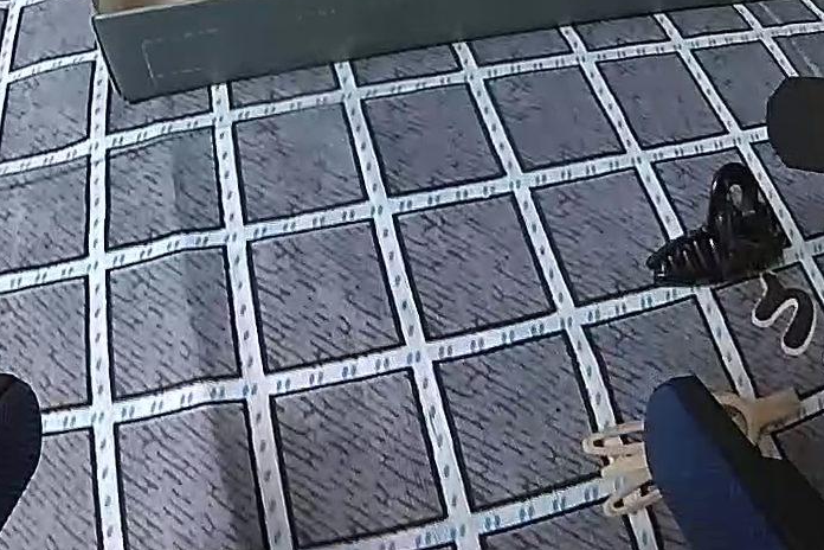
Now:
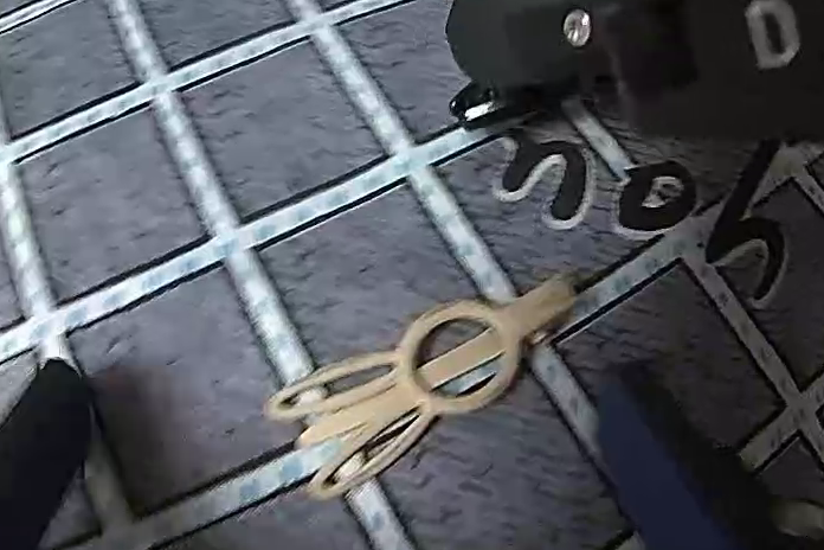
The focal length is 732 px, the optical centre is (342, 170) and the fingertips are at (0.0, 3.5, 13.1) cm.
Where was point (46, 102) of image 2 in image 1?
[422, 171]
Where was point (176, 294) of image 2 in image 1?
[526, 349]
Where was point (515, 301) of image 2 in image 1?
[756, 400]
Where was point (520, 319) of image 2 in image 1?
[761, 413]
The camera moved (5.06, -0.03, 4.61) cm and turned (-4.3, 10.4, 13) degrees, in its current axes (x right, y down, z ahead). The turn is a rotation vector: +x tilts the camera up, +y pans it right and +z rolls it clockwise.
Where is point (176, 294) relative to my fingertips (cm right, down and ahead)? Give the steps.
Match in image 1: (526, 349)
Lens distortion: small
Without the rotation = (526, 349) rotated by (4.3, -10.4, -13) degrees = (417, 258)
Disparity in x = 417 − 176 = 241 px
Pixels from centre = 417 − 342 = 75 px
Depth = (focal length × move right − pixels from centre × move ahead) / disparity = (732 × 5.06 − 75 × 4.61) / 241 = (3703.92 − 345.75) / 241 = 3358.17 / 241 = 13.9 cm
Right of the camera = (x − centre x) × depth / focal length = (176 − 342) × 13.9 / 732 = -3.2 cm
Down from the camera = (y − centre y) × depth / focal length = (294 − 170) × 13.9 / 732 = 2.4 cm
From the fingertips = (right, down, depth) − fingertips = (-3.2, 2.4, 13.9) − (0.0, 3.5, 13.1) = (-3.2, -1.1, 0.8) cm
Between the fingers? maybe
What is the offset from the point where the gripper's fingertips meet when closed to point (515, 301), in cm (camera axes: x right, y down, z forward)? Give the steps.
Match in image 1: (756, 400)
Lens distortion: too large to triangulate
Estimated depth ≈ 12.3 cm
Right of the camera = (x − centre x) × depth / focal length = (515 − 342) × 12.3 / 732 = 2.9 cm
Down from the camera = (y − centre y) × depth / focal length = (301 − 170) × 12.3 / 732 = 2.2 cm
From the fingertips = (right, down, depth) − fingertips = (2.9, 2.2, 12.3) − (0.0, 3.5, 13.1) = (2.9, -1.3, -0.8) cm
Between the fingers? maybe
